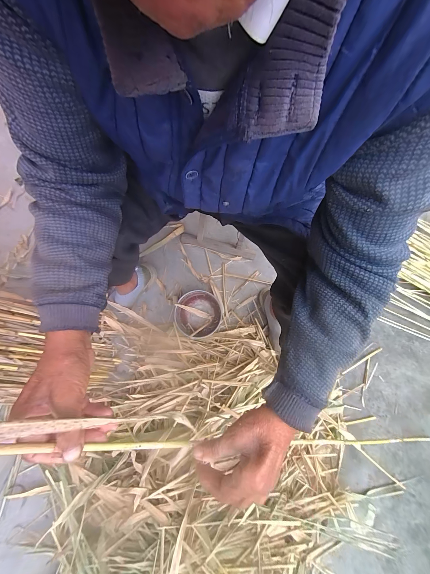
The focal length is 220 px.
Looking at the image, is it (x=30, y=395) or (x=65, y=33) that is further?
(x=30, y=395)

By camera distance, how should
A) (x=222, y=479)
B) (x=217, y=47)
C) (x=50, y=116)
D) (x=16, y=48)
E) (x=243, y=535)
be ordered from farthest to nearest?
(x=243, y=535)
(x=222, y=479)
(x=50, y=116)
(x=16, y=48)
(x=217, y=47)

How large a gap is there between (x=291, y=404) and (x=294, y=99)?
29.3 centimetres

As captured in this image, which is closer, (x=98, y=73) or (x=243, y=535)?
(x=98, y=73)

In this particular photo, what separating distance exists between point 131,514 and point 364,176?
0.77 m

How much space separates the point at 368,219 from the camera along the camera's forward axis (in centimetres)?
23.4

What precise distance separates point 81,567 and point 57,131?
3.080ft

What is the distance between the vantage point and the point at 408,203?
0.666 feet

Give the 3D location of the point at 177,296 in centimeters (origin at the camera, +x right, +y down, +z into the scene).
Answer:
(-14.1, 3.6, 84.1)

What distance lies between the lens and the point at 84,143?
258 mm

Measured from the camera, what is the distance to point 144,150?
0.793 feet

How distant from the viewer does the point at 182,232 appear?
2.933ft

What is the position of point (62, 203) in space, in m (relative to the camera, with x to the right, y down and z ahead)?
(-0.197, -0.107, 0.290)

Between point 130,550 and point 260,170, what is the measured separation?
85.1 centimetres

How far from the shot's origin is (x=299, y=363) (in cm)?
28.2

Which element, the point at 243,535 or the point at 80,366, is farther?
the point at 243,535

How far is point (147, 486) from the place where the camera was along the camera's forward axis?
53.8 centimetres

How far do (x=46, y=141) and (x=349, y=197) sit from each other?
32.5 centimetres

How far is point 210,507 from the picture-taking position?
553 mm

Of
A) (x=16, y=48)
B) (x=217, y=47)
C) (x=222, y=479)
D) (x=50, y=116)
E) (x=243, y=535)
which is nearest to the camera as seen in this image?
(x=217, y=47)

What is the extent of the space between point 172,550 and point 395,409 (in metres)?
0.78

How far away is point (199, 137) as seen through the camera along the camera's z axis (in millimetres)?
201

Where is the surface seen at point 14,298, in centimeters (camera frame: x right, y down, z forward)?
(-56.2, 3.2, 63.0)
